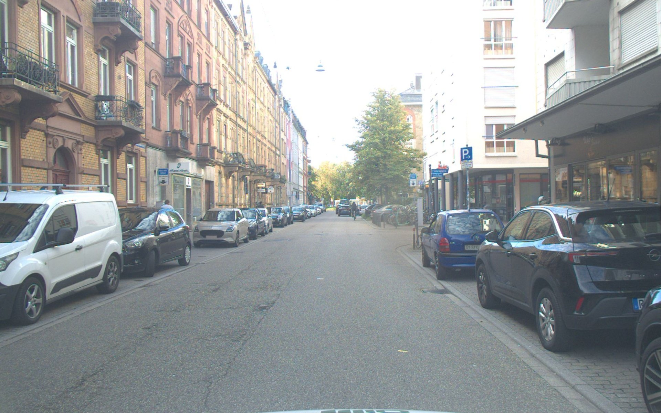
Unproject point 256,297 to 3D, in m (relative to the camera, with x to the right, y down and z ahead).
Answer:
(-1.30, 1.48, 9.12)

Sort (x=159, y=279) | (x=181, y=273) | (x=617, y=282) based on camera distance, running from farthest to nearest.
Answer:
(x=181, y=273) > (x=159, y=279) > (x=617, y=282)

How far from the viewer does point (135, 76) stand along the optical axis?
80.0ft

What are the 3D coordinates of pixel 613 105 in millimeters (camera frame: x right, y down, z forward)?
(6491, -2186, 13003)

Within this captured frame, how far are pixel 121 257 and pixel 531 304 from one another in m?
7.46

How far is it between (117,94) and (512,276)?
760 inches

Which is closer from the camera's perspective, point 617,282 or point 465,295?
point 617,282

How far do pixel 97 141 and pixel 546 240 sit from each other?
18.0 m

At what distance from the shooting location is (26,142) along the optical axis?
1574 centimetres

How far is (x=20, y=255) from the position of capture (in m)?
7.41

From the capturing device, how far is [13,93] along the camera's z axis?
13.7 metres

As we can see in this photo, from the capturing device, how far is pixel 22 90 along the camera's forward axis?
1405 cm

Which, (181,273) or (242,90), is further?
(242,90)

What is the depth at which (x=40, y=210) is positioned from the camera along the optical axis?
320 inches

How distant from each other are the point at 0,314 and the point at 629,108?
44.2 feet

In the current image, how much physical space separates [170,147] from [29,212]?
2220 centimetres

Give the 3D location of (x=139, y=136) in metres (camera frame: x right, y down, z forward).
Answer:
(-7.82, -2.55, 22.09)

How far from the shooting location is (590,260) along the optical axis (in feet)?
18.0

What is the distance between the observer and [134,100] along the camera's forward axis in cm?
2438

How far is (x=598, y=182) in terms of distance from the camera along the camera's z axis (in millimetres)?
18946

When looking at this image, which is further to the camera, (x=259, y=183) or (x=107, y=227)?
(x=259, y=183)

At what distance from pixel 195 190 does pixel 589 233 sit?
3140 centimetres

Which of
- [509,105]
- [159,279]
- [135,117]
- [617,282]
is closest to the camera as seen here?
[617,282]
